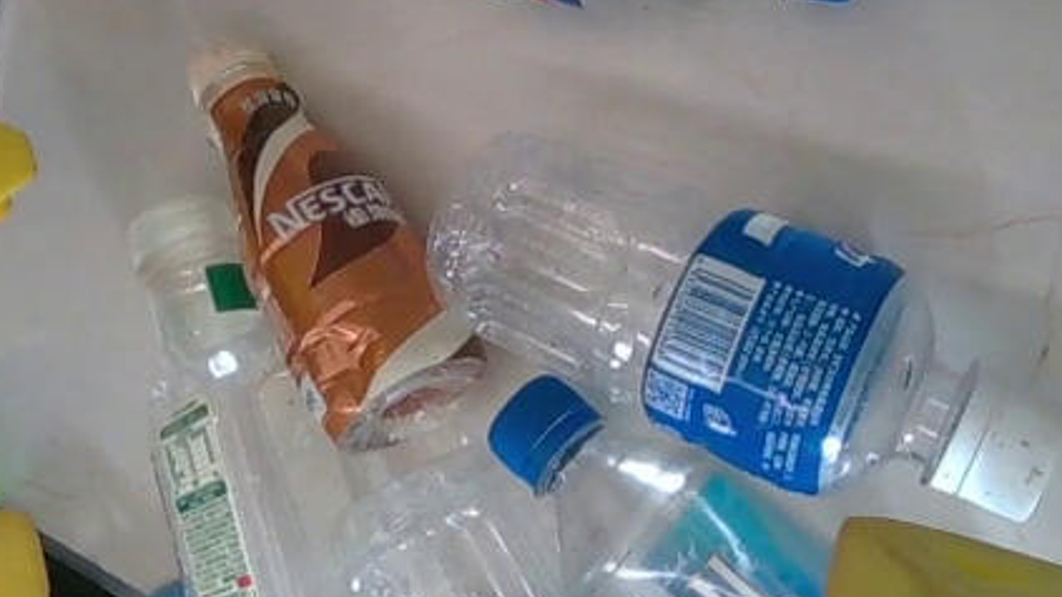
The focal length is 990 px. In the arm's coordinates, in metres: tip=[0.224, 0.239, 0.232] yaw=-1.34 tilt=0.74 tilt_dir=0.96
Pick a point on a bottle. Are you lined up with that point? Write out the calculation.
Bottle: pixel (769, 342)
Where the gripper would land, going straight down: (783, 390)
Offset right in the picture ≈ -0.004 m
Offset up in the picture ≈ 0.011 m
Picture right, in the arm's axes = (cos(yaw), sin(yaw)) = (cos(-1.34), sin(-1.34)) = (0.229, -0.973)
Picture up, in the arm's axes = (-sin(yaw), cos(yaw)) = (0.973, 0.229)
Move = offset right * picture right + offset up * picture up = -0.004 * (0.229, -0.973) + 0.011 * (0.973, 0.229) = (0.010, 0.006) m
New position = tip + move = (0.224, 0.239) + (0.010, 0.006) = (0.234, 0.245) m
Length of the move = sqrt(0.010^2 + 0.006^2) = 0.012 m
Lined up (within 0.02 m)? 0.012 < 0.02, so yes
